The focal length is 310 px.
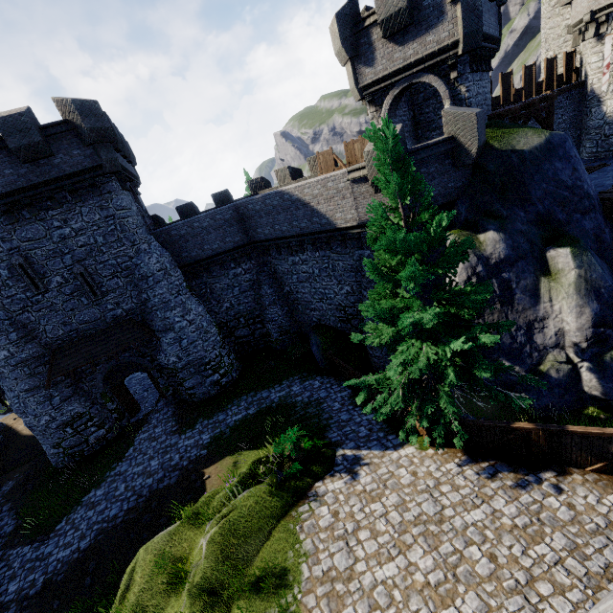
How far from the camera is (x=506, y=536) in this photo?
7648mm

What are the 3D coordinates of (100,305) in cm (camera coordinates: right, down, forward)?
(-1185, -8, 1759)

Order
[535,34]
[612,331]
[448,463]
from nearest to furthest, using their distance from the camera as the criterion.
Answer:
[448,463]
[612,331]
[535,34]

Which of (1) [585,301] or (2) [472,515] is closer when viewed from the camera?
(2) [472,515]

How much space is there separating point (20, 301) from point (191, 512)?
14717mm

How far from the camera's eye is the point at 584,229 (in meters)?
13.3

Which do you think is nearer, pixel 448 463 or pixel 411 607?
pixel 411 607

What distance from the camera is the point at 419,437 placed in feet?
37.1

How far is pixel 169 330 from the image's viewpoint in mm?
18734

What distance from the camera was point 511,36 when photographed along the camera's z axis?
76.7m

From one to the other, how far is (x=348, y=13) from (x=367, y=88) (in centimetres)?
311

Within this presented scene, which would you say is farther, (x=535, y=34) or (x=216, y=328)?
(x=535, y=34)

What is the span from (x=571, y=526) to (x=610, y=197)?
14.7m

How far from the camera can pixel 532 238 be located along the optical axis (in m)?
12.6

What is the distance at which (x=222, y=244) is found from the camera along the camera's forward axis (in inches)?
794

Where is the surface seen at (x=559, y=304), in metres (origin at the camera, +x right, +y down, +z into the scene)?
(10.05, -0.09, 12.16)

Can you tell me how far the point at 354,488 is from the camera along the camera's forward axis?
967 centimetres

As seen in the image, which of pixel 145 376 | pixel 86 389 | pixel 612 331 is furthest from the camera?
pixel 145 376

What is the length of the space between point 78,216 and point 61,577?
1605 centimetres

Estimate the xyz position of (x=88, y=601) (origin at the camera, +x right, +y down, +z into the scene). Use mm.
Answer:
(-7626, 10341, 10727)

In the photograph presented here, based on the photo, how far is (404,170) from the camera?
28.6 feet

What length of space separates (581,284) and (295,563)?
1376 centimetres

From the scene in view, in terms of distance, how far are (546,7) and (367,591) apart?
123 feet
